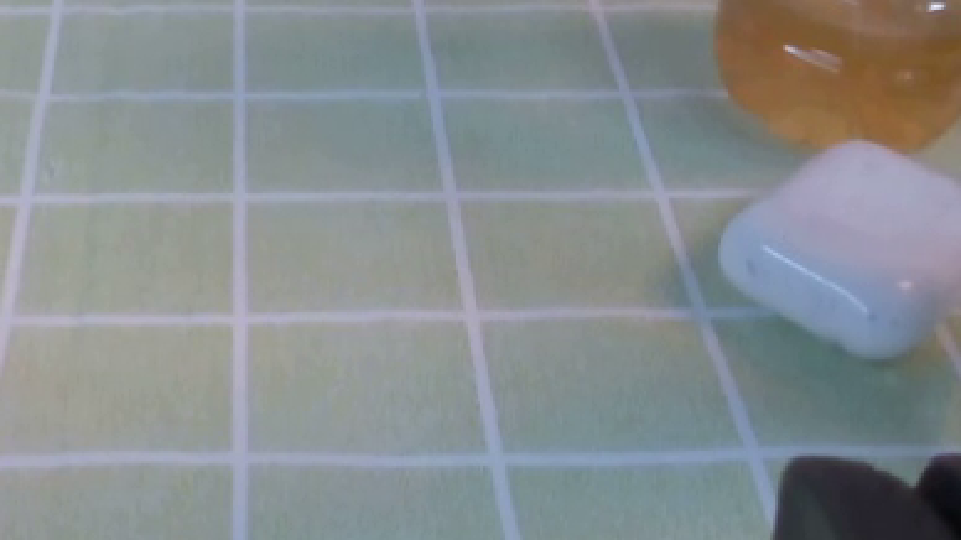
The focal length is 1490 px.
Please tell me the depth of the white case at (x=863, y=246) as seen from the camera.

0.300 m.

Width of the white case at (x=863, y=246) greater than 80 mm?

No.

